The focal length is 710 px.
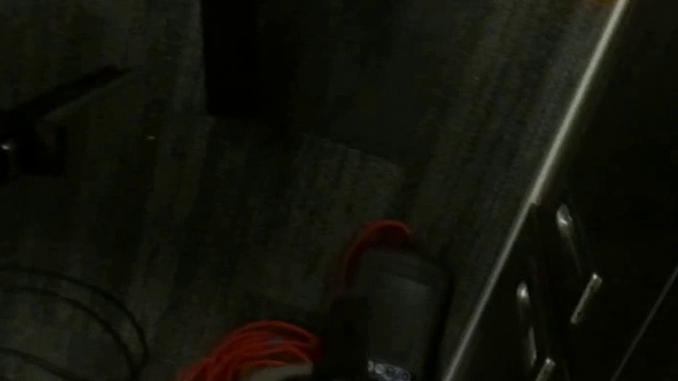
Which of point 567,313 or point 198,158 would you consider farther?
point 198,158

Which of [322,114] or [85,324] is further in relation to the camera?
[85,324]

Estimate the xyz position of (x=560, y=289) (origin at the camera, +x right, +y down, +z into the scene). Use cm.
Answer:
(21.4, 9.6, 66.5)

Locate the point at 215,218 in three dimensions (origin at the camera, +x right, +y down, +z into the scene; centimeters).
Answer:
(-18.9, 4.4, 113.7)

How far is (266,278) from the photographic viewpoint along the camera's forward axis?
1.16 meters

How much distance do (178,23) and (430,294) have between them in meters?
0.53

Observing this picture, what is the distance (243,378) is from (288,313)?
0.441 feet

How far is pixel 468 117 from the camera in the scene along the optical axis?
3.274 feet

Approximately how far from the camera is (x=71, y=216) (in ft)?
3.90

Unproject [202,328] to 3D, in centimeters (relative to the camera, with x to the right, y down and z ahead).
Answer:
(-22.7, 23.4, 122.6)

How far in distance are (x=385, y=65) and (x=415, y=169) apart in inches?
6.27

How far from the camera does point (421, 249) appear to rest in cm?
109.4

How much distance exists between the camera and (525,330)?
724 mm

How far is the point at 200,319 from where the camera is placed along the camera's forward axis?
1219 millimetres

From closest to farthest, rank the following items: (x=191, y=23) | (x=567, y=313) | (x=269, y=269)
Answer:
(x=567, y=313)
(x=191, y=23)
(x=269, y=269)

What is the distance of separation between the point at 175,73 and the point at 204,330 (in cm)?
43.9

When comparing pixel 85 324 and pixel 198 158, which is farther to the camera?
pixel 85 324

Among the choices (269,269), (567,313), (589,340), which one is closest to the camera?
(589,340)

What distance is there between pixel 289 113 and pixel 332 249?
225mm

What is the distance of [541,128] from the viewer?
985 millimetres

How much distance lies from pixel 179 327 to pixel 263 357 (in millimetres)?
160

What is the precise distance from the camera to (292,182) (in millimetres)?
1089

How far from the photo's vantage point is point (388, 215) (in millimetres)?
1080
